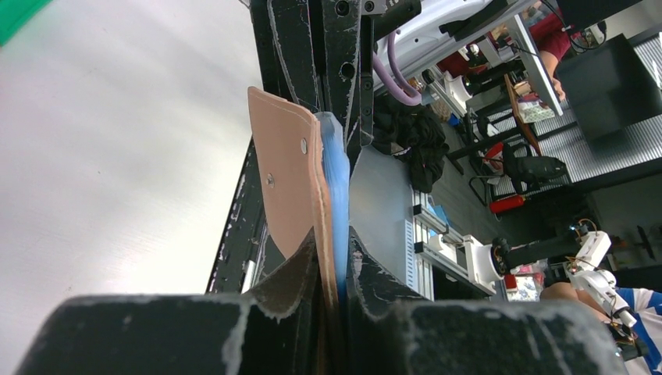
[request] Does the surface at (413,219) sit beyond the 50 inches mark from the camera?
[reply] no
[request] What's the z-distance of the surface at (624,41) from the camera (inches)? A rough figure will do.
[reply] 143 inches
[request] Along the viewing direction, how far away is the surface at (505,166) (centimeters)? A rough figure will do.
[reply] 409 centimeters
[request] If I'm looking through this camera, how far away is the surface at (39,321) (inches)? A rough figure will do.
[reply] 13 inches
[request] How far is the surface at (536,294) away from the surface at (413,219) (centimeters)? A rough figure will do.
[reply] 311 centimeters
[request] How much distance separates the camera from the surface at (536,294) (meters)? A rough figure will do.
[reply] 3.30 meters
